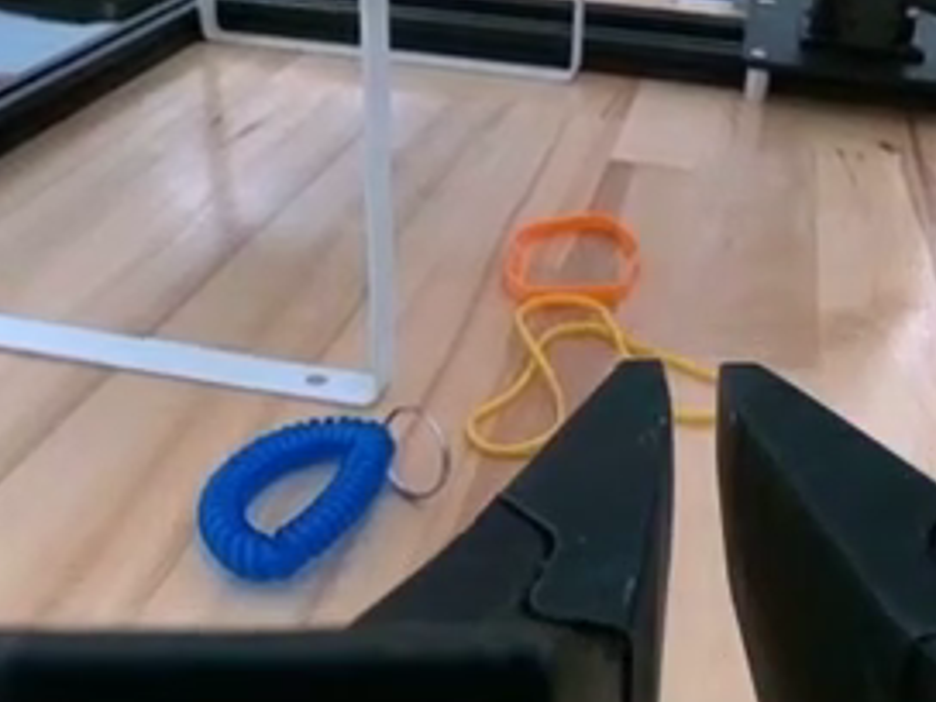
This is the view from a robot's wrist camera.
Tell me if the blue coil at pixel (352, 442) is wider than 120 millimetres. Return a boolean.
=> False
